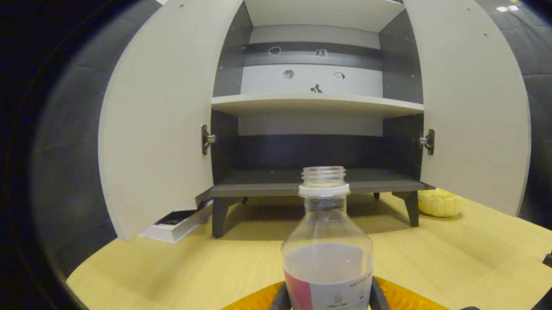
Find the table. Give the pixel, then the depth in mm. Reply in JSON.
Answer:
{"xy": [174, 272], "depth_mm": 292}

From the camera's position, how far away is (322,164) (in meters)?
0.642

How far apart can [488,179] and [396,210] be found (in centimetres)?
37.5

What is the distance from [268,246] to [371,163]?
0.466 meters

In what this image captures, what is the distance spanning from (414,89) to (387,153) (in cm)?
25.5

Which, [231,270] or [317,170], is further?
[231,270]

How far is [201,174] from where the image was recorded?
380 millimetres

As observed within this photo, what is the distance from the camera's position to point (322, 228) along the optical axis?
105mm

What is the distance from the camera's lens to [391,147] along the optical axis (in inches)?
21.07

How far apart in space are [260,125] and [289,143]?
11.5cm

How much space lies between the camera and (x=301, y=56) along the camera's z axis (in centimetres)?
67.4

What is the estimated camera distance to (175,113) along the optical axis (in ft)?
0.941

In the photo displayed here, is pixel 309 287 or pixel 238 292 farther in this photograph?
pixel 238 292

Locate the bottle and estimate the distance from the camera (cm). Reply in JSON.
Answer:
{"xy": [327, 278], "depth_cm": 9.0}

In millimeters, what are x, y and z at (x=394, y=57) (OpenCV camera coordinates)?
(364, -398, 512)

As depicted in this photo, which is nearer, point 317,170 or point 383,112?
point 317,170

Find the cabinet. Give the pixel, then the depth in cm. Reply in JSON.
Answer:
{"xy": [317, 104], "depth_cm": 43.2}

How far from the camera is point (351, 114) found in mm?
550

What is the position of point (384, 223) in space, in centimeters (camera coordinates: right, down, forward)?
(27.8, 20.1, 42.9)

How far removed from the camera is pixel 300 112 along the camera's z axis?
0.544 metres
